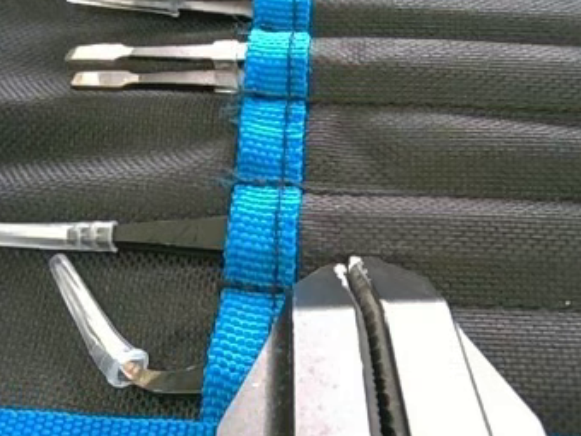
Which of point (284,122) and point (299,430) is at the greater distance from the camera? point (284,122)
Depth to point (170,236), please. around 11.1 centimeters
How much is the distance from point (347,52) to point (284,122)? around 2.0 centimeters
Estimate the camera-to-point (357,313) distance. around 8.0 centimeters
